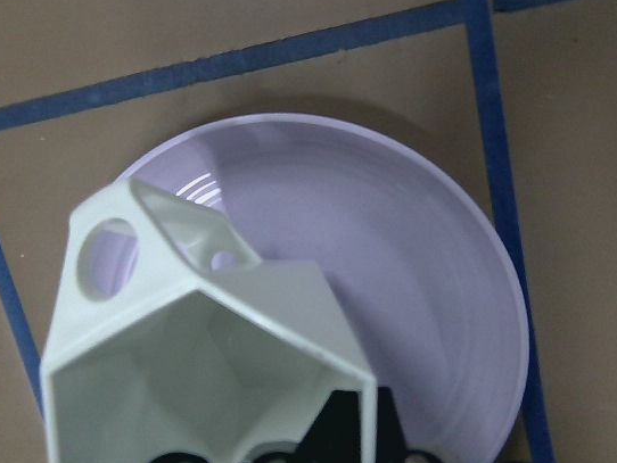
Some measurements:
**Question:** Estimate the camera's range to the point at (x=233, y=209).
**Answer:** About 234 mm from the camera.

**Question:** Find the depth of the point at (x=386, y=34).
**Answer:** About 212 mm from the camera.

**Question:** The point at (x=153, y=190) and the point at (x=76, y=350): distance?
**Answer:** About 55 mm.

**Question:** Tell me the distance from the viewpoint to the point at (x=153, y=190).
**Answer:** I'd estimate 170 mm.

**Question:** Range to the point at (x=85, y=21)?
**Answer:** Approximately 226 mm.

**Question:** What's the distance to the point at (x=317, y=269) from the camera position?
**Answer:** Approximately 206 mm.

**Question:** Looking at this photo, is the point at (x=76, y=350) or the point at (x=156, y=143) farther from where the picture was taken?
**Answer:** I think the point at (x=156, y=143).

